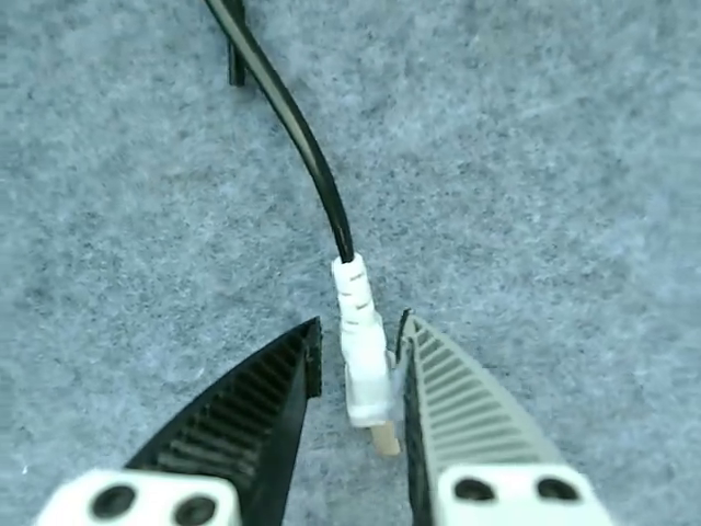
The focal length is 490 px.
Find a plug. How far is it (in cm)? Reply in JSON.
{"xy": [364, 340], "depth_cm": 11.5}
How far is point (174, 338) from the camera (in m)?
0.139
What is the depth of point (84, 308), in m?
0.139
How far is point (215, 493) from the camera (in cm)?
7.3
